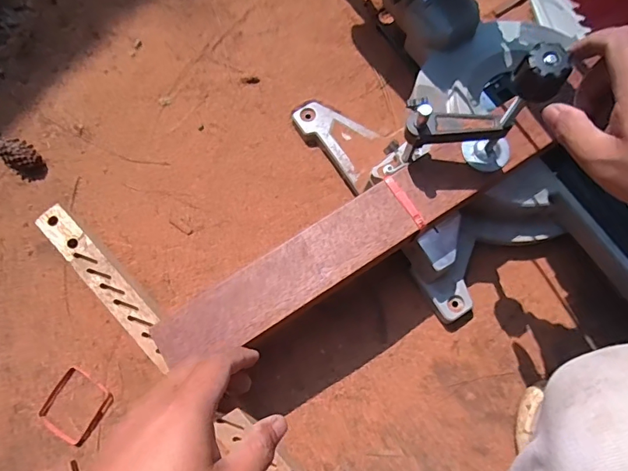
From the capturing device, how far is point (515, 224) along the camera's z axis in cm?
56.2

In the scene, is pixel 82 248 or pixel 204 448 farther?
pixel 82 248

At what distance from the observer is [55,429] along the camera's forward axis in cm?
53.4

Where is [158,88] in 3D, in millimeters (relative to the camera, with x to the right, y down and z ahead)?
(-227, -214, 656)

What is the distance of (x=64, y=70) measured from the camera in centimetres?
66.4

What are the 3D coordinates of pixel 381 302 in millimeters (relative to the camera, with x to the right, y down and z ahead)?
(86, 86, 577)

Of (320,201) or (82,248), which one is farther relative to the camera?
(320,201)

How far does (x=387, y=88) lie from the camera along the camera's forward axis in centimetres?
64.4

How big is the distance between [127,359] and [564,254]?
0.556 m

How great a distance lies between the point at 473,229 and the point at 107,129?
52.0 centimetres

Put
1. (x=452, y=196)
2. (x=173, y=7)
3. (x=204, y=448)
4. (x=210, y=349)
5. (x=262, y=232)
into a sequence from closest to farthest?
1. (x=204, y=448)
2. (x=210, y=349)
3. (x=452, y=196)
4. (x=262, y=232)
5. (x=173, y=7)

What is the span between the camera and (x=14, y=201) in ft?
2.001

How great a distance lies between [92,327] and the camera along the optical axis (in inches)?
22.19

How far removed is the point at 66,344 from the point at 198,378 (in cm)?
38.7

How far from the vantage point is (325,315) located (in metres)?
0.575

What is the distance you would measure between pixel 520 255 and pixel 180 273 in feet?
1.454

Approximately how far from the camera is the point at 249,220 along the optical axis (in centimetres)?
60.6

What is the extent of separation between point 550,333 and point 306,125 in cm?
41.3

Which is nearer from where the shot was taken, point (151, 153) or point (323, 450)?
point (323, 450)

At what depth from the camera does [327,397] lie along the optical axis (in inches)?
21.72

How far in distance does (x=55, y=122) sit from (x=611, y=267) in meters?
0.749

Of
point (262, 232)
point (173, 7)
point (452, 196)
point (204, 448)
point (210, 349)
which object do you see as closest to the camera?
point (204, 448)

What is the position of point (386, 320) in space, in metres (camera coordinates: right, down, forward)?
(0.092, 0.109, 0.575)
